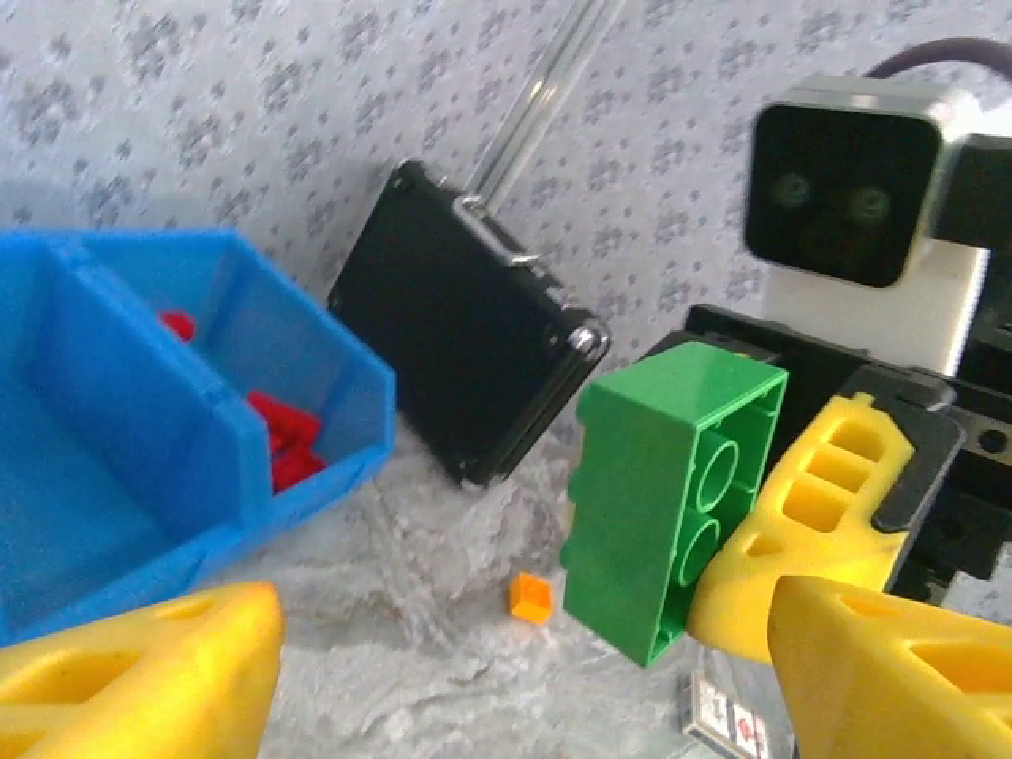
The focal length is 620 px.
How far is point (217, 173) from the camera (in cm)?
55.3
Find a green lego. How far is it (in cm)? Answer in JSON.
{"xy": [680, 426], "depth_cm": 8.8}
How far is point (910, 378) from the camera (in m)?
0.14
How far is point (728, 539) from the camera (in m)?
0.11
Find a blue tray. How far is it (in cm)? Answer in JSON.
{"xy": [135, 457], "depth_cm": 41.1}
